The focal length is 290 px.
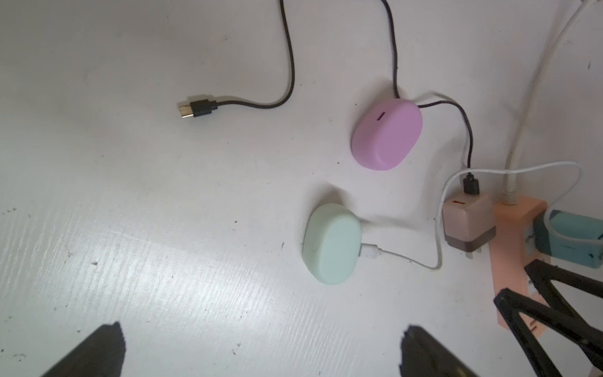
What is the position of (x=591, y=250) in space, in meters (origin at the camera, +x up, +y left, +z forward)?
(-0.051, -0.260, 0.303)

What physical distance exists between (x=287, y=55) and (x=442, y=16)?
0.155m

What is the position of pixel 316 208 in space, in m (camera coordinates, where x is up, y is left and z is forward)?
(-0.015, -0.010, 0.243)

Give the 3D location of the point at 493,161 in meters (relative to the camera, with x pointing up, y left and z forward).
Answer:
(0.028, -0.200, 0.337)

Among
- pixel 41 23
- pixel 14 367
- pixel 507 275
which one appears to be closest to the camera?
pixel 41 23

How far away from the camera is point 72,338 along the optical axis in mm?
172

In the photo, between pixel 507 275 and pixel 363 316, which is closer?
pixel 363 316

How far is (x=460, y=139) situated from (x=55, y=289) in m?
0.358

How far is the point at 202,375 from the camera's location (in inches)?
8.71

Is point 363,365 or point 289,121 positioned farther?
point 363,365

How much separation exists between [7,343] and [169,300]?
0.315 ft

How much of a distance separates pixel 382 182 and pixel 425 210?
0.206 feet

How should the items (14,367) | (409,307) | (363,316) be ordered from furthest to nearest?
(409,307) > (363,316) > (14,367)

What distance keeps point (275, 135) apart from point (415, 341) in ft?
0.505

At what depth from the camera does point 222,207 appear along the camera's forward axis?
20.4 cm

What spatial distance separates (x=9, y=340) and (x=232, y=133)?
0.185 metres

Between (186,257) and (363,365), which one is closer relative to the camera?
(186,257)

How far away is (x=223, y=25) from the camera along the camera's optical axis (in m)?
0.182

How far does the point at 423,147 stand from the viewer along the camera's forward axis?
0.287 metres

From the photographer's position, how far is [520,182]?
1.204 feet

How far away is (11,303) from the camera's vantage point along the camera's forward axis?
15.2 cm

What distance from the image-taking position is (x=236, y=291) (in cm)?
22.2

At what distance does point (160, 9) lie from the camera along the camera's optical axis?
16.2cm
